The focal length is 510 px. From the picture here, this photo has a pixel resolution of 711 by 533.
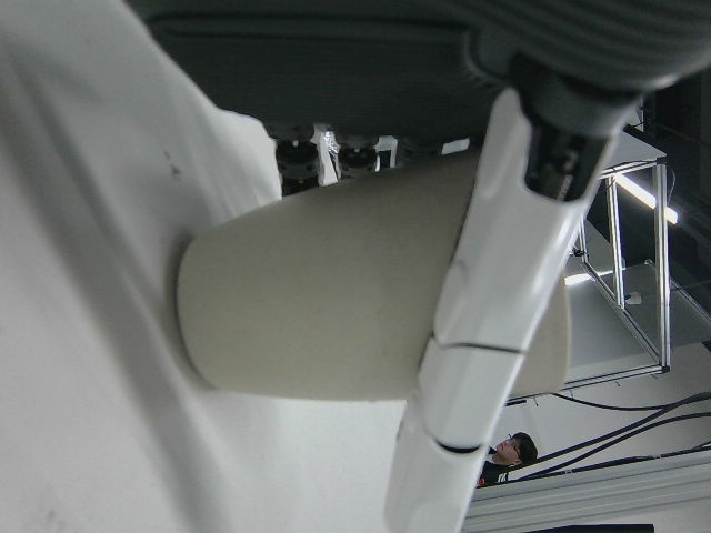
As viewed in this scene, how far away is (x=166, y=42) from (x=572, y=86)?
0.06m

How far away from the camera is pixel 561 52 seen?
0.197 ft

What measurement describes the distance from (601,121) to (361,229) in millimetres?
60

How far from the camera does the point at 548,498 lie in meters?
0.66

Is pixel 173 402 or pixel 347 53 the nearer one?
pixel 347 53

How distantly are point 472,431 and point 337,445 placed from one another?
21.6 cm

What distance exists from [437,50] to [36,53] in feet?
0.34

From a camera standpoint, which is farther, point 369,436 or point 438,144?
point 369,436

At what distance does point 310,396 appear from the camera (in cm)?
14.0

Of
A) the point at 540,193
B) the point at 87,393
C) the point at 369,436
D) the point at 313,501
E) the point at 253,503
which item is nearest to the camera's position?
the point at 540,193

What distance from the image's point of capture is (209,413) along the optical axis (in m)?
0.16

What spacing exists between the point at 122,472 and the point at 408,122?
0.10 m

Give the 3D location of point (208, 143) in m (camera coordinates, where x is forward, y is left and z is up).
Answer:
(0.213, 0.062, 0.050)

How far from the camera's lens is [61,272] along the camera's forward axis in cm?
11.5

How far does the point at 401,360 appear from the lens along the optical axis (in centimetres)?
11.9

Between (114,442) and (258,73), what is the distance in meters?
0.09

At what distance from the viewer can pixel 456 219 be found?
11.0cm

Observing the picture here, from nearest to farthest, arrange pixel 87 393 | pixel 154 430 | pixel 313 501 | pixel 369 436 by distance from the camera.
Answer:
pixel 87 393 < pixel 154 430 < pixel 313 501 < pixel 369 436

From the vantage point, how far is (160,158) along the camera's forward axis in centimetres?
17.1

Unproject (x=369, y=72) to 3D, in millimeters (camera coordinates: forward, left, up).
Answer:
(79, -2, 30)

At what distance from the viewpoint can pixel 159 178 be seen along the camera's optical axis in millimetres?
167

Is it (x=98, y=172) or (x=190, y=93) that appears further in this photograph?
(x=190, y=93)

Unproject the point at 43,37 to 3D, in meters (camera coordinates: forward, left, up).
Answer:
(0.127, 0.078, 0.056)
